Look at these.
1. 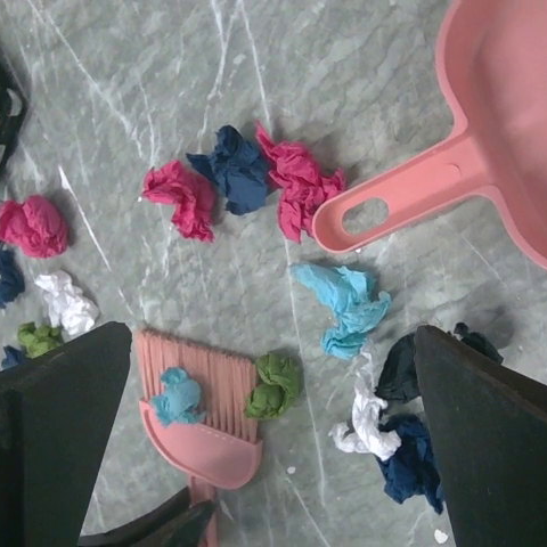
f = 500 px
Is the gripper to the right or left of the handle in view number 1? left
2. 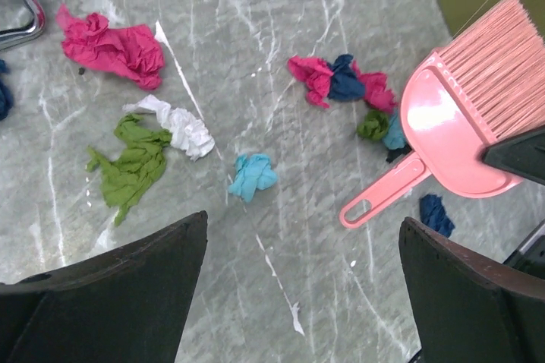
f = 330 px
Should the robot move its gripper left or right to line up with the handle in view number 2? right
